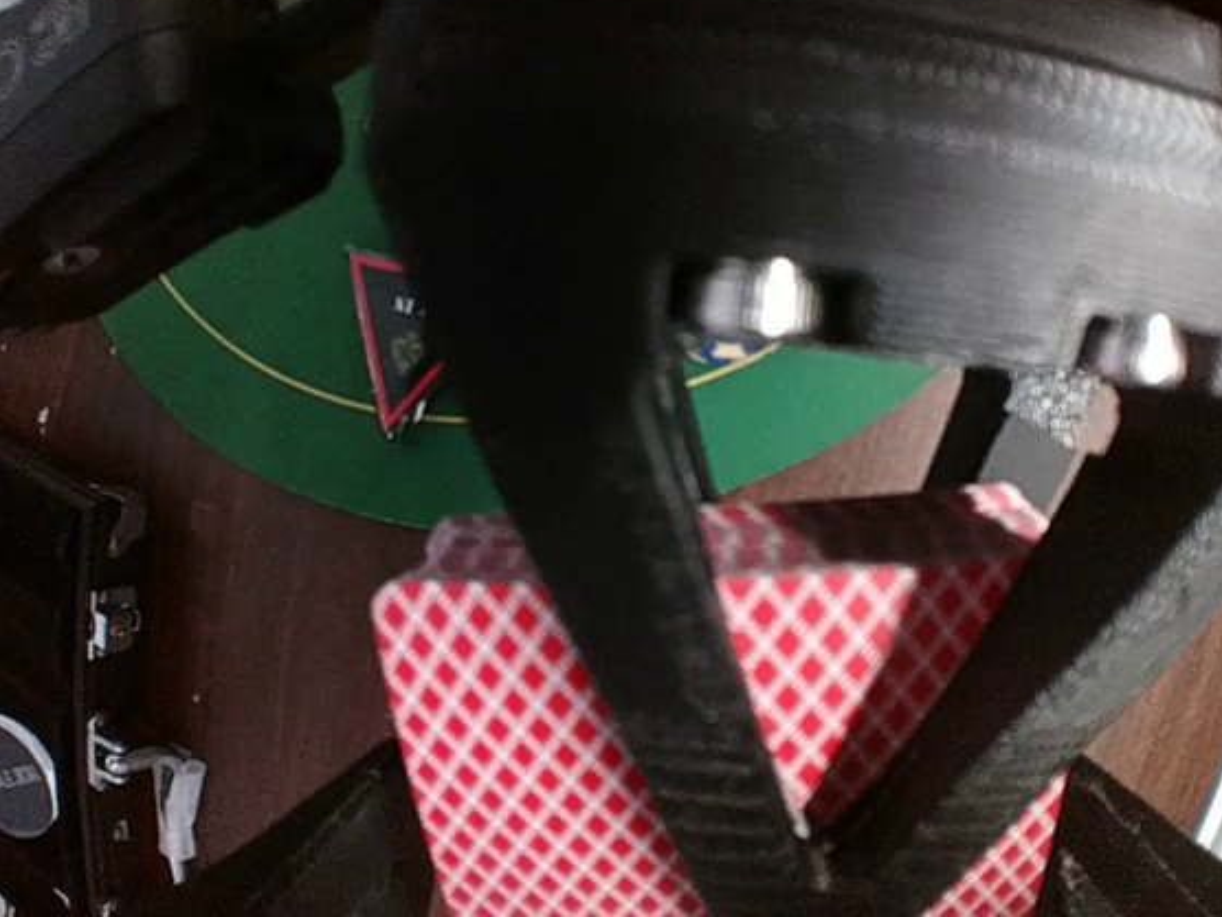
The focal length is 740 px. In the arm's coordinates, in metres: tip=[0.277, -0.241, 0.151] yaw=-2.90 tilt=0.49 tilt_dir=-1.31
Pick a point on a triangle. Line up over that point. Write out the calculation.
Triangle: pixel (405, 372)
Spot straight below the gripper: (732, 605)
Error right in the picture ≈ -0.105 m
Error up in the picture ≈ 0.073 m
Picture right, in the arm's axes = (cos(yaw), sin(yaw)) = (cos(-2.90), sin(-2.90)) = (-0.971, -0.239)
Picture up, in the arm's axes = (-sin(yaw), cos(yaw)) = (0.239, -0.971)
Move = error right × picture right + error up × picture up = -0.105 × (-0.971, -0.239) + 0.073 × (0.239, -0.971) = (0.119, -0.046) m
New position = tip + move = (0.277, -0.241) + (0.119, -0.046) = (0.396, -0.287) m
Distance to move = √(0.119² + (-0.046)²) = 0.128 m
Lined up before the move (within 0.02 m)? 0.128 ≥ 0.02, so no
